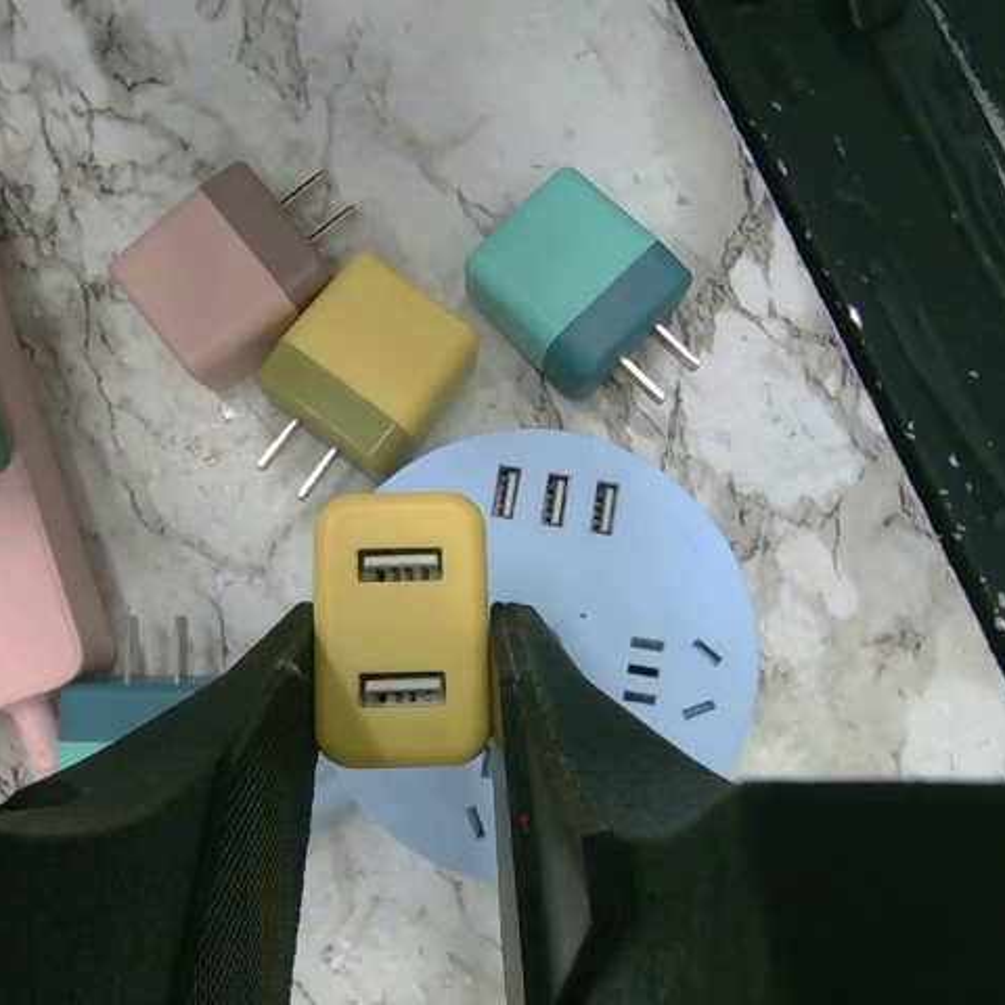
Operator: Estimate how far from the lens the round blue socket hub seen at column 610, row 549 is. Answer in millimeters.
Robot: Around 217 mm.
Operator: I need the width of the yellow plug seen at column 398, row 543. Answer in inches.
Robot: About 1.0 in across.
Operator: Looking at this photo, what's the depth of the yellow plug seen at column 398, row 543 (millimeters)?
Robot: Roughly 133 mm.
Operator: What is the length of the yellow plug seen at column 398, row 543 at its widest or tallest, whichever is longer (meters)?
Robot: It comes to about 0.039 m.
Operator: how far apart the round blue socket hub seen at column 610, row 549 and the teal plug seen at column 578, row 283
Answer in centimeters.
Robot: Roughly 6.7 cm.
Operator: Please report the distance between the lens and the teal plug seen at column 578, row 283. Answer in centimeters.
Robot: Approximately 22.7 cm.
